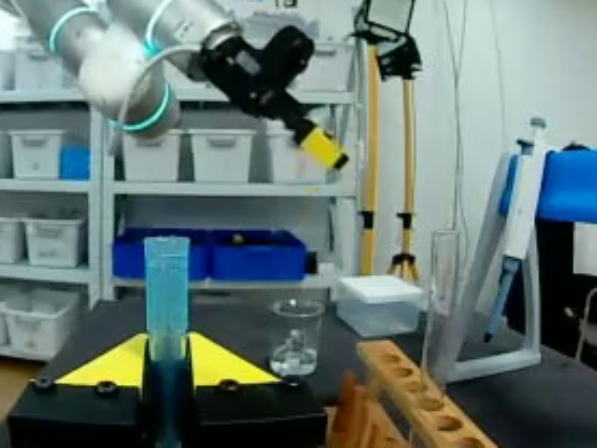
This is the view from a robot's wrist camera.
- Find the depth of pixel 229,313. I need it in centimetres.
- 78.4 cm
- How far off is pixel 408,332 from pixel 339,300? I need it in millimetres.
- 139 mm
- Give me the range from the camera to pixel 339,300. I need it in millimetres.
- 776 mm
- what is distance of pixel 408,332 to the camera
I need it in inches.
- 27.4 in
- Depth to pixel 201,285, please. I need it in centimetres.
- 195.8 cm
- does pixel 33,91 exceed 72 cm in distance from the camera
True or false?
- true
